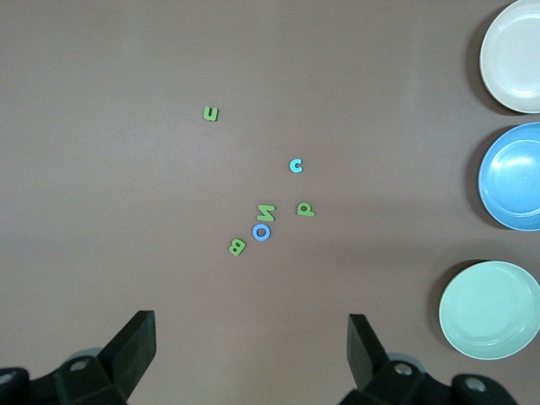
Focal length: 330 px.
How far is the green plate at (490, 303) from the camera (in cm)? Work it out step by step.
Physical span ~ 19.5 cm
Opposite edges: (489, 261), (489, 359)
Span in the image = 359 - 261 = 98 px
Depth = focal length * physical span / span in the image = 330 * 19.5 / 98 = 65.7 cm
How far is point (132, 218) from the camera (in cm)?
63.8
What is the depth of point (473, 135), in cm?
60.9
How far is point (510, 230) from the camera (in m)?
0.628
